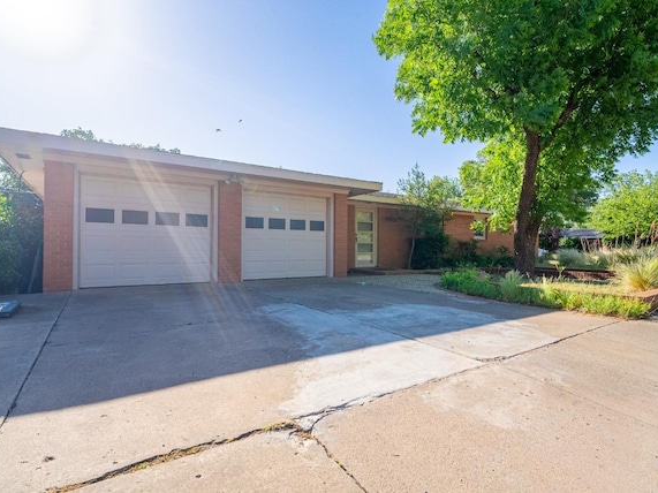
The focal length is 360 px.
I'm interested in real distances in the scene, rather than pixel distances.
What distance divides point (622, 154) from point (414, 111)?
6383 millimetres

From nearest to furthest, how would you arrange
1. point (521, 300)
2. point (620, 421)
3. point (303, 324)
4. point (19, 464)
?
point (19, 464), point (620, 421), point (303, 324), point (521, 300)

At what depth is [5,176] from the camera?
22.7 meters

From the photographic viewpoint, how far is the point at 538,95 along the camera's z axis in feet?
26.3

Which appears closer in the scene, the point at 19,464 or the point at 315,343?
the point at 19,464

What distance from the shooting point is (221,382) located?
304 centimetres

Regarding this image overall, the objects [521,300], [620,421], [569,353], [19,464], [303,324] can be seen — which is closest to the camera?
[19,464]

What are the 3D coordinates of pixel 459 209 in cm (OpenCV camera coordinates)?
(569, -164, 1574)

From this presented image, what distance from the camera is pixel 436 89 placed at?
9159 mm

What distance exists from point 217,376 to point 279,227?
786 centimetres

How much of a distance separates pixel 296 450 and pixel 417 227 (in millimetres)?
12634

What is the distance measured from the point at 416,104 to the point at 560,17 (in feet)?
12.0

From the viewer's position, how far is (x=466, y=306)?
274 inches

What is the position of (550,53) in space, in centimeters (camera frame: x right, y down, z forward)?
(496, -434, 813)

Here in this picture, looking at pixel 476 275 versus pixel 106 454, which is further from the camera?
pixel 476 275

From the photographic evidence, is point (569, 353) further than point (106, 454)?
Yes

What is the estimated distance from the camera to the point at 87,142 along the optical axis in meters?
7.31

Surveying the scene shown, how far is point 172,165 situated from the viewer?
8420 mm

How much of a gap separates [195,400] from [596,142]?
11332 mm

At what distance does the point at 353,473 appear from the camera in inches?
74.9

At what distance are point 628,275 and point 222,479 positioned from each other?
9118mm

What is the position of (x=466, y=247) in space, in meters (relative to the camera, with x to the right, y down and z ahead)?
(6.26, 0.03, 16.43)

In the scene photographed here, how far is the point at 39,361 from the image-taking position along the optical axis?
3.45 m
